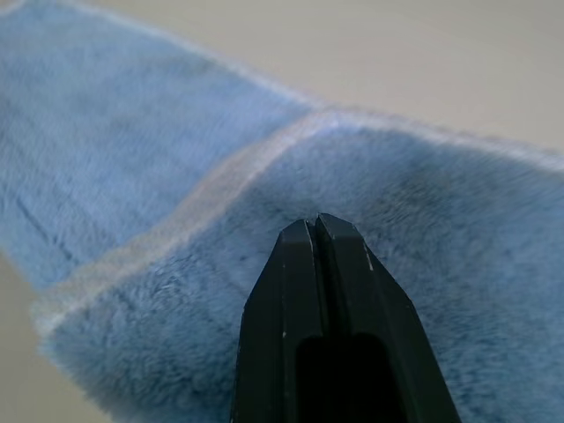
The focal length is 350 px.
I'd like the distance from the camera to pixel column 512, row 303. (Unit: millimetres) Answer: The estimated depth of pixel column 512, row 303 from the camera is 81 millimeters.
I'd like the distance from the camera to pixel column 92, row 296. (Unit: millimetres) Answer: The estimated depth of pixel column 92, row 296 from the camera is 87 millimeters.
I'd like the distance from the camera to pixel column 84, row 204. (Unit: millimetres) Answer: The estimated depth of pixel column 84, row 204 from the camera is 113 millimeters.
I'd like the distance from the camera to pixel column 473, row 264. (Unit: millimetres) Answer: The estimated depth of pixel column 473, row 264 from the camera is 88 millimeters.
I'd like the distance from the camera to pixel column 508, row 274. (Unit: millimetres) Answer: The estimated depth of pixel column 508, row 274 from the camera is 85 millimeters.
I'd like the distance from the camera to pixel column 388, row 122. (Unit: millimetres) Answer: The estimated depth of pixel column 388, row 122 from the camera is 113 millimeters.
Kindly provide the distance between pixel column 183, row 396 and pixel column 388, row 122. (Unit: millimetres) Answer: Straight-line distance, pixel column 183, row 396 to pixel column 388, row 122: 97 millimeters.
